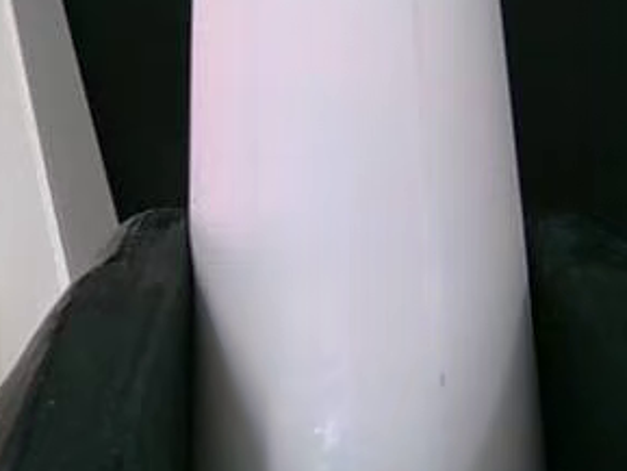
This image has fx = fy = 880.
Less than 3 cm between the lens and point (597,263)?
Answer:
No.
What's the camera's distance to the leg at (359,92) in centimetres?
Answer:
8.1
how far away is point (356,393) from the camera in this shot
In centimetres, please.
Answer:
7.3
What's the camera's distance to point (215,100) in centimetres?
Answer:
8.7
